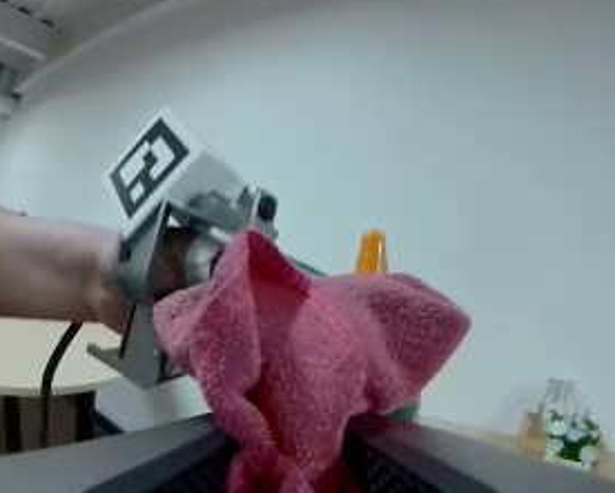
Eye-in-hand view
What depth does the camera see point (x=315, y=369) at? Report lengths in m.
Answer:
0.095 m
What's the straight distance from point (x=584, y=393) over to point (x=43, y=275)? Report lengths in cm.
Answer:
122.4 cm
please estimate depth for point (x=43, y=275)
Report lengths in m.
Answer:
0.195 m
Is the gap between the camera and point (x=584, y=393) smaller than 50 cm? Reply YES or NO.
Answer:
NO
